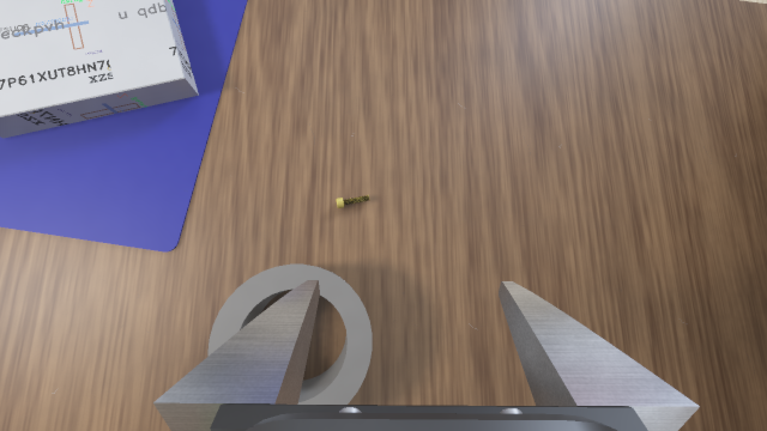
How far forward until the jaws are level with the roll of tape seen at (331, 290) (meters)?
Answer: 0.08 meters in the pointing direction.
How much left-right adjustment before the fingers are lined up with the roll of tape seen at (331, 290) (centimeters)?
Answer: That's 5 centimeters to the left.
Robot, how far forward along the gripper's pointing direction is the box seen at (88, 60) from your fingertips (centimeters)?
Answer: Approx. 19 centimeters.
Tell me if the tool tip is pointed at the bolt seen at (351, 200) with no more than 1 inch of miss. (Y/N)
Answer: N.
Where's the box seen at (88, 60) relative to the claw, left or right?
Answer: Going by the photo, left.
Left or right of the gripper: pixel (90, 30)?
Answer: Left, that's it.
